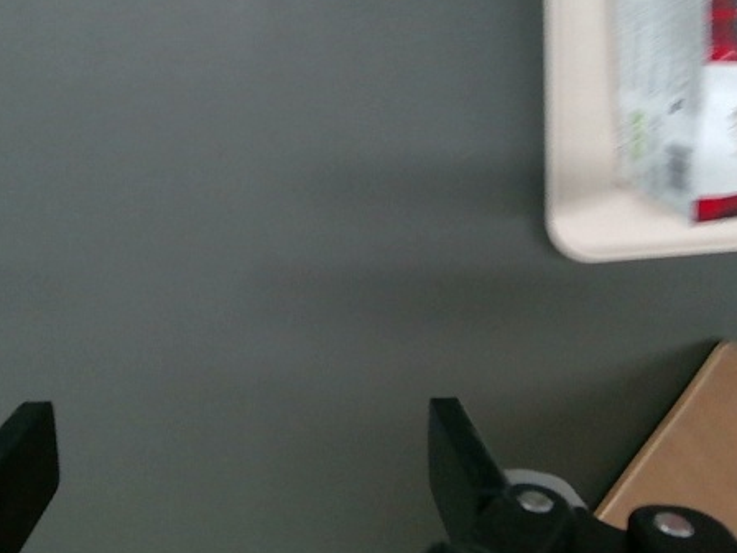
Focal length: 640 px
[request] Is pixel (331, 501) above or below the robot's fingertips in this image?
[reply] Below.
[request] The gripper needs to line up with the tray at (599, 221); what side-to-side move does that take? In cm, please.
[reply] Right: 24 cm.
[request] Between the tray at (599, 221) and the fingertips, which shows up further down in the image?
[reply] The fingertips.
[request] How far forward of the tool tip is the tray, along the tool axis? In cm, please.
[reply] 29 cm.
